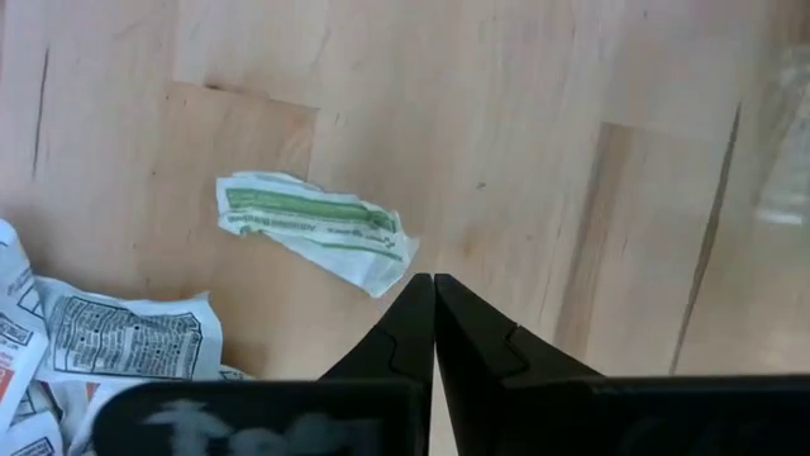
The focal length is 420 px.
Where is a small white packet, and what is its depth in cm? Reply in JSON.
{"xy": [128, 342], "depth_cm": 11.9}
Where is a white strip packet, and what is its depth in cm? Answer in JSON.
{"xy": [23, 336], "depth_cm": 11.8}
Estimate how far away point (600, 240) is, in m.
0.13
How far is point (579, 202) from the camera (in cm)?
13.2
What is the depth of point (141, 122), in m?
0.12
